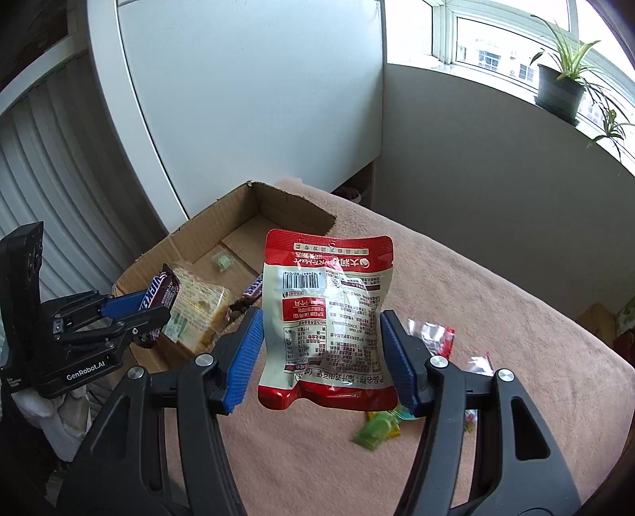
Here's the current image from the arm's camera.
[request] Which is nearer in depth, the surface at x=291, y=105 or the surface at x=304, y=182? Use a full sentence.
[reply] From the camera's viewpoint, the closer of the surface at x=291, y=105 and the surface at x=304, y=182 is the surface at x=291, y=105.
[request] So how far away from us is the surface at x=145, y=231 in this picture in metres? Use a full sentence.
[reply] The estimated depth of the surface at x=145, y=231 from the camera is 0.389 m.
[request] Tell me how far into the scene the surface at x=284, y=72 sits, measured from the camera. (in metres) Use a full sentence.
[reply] The surface at x=284, y=72 lies at roughly 0.332 m from the camera.
